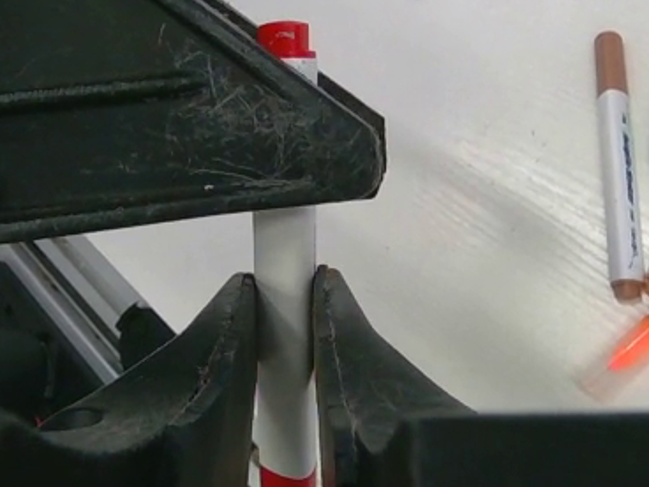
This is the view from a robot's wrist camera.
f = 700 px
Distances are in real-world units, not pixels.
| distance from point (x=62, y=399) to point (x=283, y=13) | 27.1 centimeters |
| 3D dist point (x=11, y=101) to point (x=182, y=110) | 2.9 centimeters |
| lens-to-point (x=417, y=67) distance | 36.9 centimeters |
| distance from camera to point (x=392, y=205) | 35.7 centimeters |
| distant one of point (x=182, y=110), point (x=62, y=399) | point (x=62, y=399) |
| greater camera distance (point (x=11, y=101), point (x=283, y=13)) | point (x=283, y=13) |
